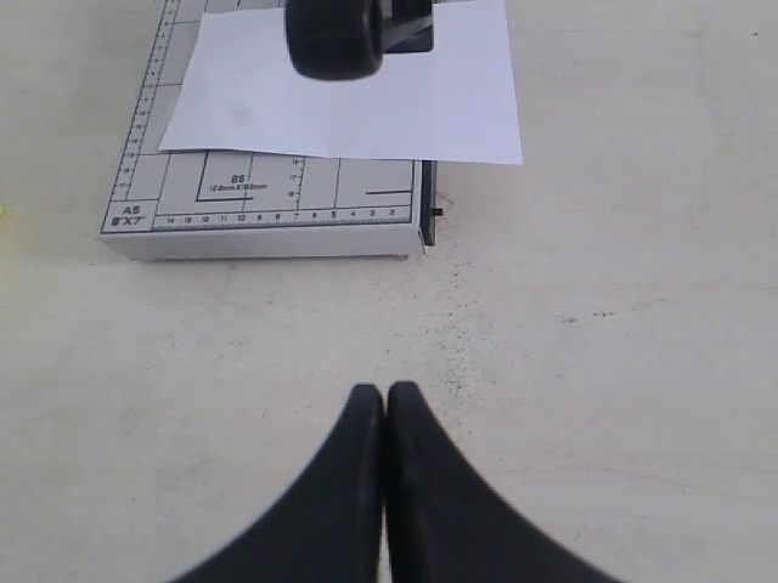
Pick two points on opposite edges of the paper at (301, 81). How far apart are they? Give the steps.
Physical size ≈ 19.2 cm
Opposite edges: (184, 81), (513, 81)
Apparent size = 513 - 184 = 329 px
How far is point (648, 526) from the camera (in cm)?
25.0
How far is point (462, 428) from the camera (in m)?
0.281
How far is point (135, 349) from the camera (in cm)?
33.3
